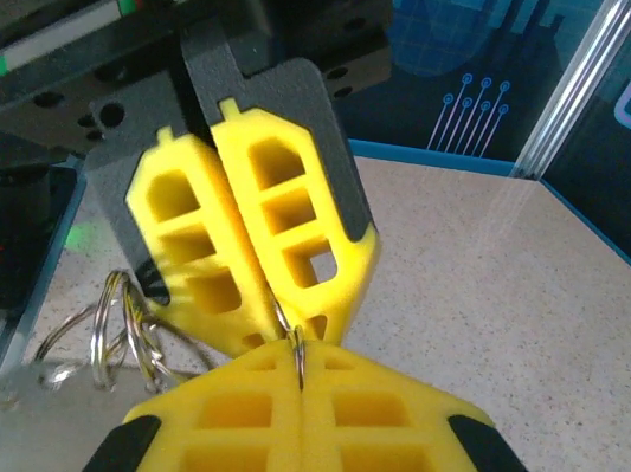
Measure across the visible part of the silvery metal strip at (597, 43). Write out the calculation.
Physical size ≈ 5.8 cm
Endpoints: (583, 36), (616, 54)
Size in the image = √((616 - 583)² + (54 - 36)²) = 38 px
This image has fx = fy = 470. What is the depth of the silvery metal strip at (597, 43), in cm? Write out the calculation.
Distance from the camera = focal length · physical size / size in the image = 470 · 5.8 / 38 = 71.7 cm
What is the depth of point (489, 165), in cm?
83.8
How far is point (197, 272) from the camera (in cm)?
10.4
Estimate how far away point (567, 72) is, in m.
0.77
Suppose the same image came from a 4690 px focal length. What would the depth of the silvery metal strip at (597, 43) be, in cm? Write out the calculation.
Distance from the camera = focal length · physical size / size in the image = 4690 · 5.8 / 38 = 715.8 cm
